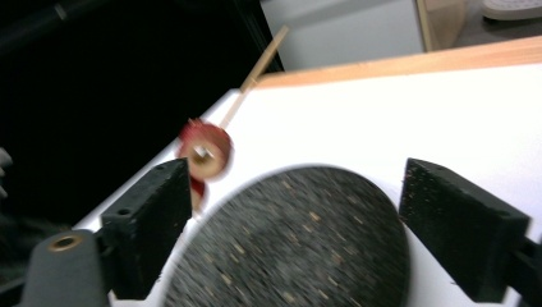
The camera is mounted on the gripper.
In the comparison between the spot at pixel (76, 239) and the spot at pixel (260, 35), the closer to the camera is the spot at pixel (76, 239).
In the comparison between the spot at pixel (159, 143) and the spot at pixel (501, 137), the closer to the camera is the spot at pixel (501, 137).
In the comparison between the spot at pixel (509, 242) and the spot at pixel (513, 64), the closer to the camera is the spot at pixel (509, 242).
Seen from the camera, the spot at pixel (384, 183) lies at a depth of 25.0 centimeters.
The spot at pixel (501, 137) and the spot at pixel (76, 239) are 28.9 centimeters apart.
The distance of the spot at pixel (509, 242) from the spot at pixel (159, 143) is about 146.5 centimeters.
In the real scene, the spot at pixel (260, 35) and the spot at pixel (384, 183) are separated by 150.8 centimeters, point to point.
